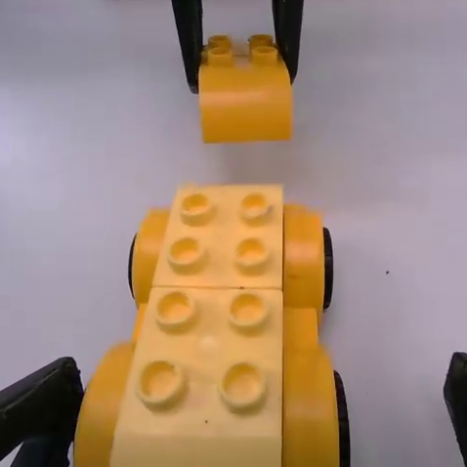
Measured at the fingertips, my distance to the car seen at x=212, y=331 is 2.2 cm.
